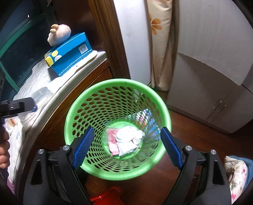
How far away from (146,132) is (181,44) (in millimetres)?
411

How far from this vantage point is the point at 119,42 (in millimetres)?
322

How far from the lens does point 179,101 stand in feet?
2.029

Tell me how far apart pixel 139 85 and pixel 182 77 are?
32.7 cm

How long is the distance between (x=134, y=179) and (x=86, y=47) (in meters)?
0.788

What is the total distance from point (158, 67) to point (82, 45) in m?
0.538

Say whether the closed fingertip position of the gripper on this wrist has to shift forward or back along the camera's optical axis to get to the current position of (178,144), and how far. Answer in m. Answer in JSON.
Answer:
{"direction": "back", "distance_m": 0.054}

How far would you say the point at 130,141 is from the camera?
0.354 metres

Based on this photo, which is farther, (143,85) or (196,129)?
(196,129)

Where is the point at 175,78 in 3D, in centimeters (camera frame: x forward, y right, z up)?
(48.9, 27.3, 13.1)

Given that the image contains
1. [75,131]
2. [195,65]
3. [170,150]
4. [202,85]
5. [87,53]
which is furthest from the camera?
[202,85]

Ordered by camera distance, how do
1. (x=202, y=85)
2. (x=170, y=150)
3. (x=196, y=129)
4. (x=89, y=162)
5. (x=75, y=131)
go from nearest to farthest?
(x=170, y=150), (x=89, y=162), (x=75, y=131), (x=202, y=85), (x=196, y=129)

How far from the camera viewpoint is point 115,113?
419mm

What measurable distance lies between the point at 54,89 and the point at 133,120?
0.349 meters

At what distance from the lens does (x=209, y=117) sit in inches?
20.00

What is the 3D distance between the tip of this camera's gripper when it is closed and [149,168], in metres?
0.110

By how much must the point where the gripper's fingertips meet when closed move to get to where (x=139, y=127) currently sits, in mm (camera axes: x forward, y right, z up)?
(306, 56, -81)

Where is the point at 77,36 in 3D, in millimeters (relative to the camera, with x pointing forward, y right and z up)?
(233, -160, 210)

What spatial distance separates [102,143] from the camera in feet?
1.313

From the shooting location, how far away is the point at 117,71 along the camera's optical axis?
40.3cm

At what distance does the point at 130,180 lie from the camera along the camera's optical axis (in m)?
0.510

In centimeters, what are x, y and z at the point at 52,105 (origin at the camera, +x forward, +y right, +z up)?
(22.7, -22.3, -1.2)

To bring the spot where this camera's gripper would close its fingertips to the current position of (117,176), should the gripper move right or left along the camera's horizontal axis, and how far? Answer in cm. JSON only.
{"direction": "left", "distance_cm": 2.1}

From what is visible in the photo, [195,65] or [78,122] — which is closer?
[78,122]

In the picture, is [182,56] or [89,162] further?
[182,56]

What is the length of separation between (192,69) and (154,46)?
0.271 m

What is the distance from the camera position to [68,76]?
0.253 meters
